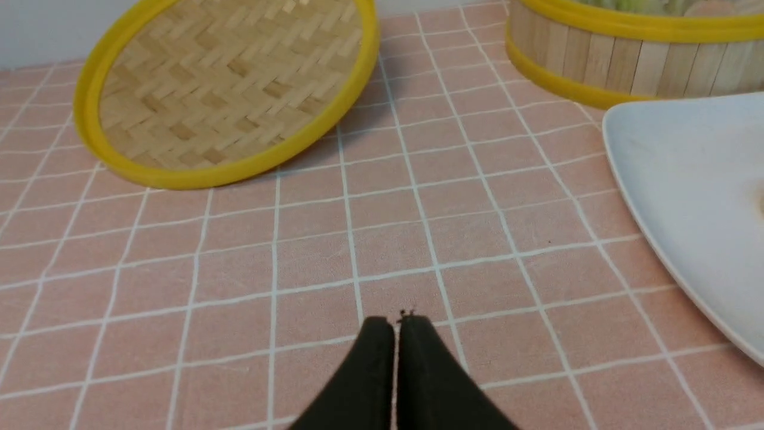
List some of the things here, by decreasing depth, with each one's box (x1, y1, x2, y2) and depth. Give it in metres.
1. yellow woven basket lid: [74, 0, 379, 189]; 0.456 m
2. yellow bamboo basket: [506, 0, 764, 109]; 0.402 m
3. white plate: [603, 93, 764, 366]; 0.349 m

